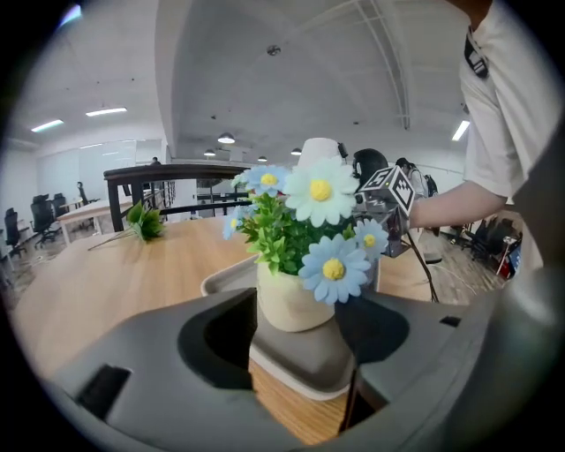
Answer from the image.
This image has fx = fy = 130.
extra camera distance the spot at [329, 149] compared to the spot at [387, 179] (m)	0.282
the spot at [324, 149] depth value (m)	0.473
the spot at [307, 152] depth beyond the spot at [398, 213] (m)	0.319
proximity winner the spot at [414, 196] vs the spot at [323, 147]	spot at [414, 196]
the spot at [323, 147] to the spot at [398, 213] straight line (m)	0.410
